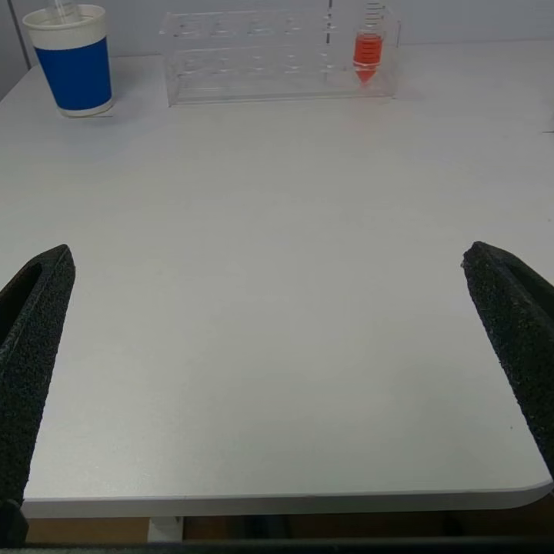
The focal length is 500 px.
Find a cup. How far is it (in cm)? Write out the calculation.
Pixel: (68, 41)
Edges: (41, 65), (108, 57)
Span in pixels = √((108 - 41)² + (65 - 57)²) = 67 px
True span ≈ 6.5 cm
Distance = focal length × true span / span in pixels = 500 × 6.5 / 67 = 48.5 cm
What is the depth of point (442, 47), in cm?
64.3
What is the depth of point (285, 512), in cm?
22.3
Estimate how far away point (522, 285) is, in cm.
10.3
